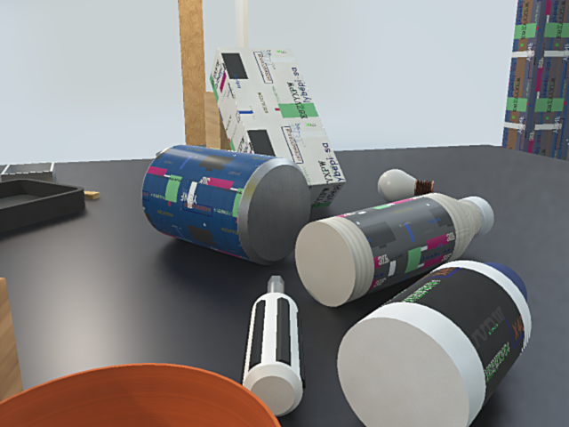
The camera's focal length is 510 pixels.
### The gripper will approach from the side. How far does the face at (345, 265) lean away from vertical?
0 degrees

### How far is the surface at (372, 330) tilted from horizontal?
90 degrees

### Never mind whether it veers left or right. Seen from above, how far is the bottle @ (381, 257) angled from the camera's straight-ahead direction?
51 degrees

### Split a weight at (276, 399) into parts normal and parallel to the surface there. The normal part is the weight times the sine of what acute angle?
0 degrees

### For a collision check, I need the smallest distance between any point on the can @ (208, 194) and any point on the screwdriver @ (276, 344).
4.0 centimeters

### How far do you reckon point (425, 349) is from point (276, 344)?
6.3 centimeters

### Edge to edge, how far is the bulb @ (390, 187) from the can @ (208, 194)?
15.4 centimeters

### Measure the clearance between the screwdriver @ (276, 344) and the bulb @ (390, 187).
24.2 centimeters

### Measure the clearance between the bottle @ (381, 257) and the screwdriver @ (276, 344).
1.5 centimeters

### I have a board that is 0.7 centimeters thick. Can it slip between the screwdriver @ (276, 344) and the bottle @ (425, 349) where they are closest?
yes

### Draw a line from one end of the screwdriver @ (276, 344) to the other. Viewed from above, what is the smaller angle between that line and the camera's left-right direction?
90 degrees

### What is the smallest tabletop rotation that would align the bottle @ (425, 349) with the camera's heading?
40 degrees

